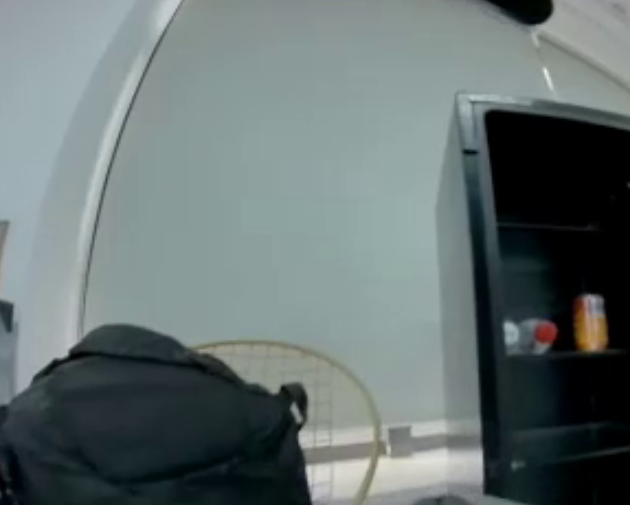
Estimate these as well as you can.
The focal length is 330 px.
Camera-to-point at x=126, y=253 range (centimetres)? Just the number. 89.6
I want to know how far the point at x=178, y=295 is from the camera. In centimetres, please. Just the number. 88.2
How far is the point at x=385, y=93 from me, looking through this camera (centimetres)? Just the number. 119.2
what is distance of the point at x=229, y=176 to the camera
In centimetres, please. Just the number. 100.4
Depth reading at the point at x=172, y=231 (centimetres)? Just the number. 93.1
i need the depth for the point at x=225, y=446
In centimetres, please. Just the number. 37.8
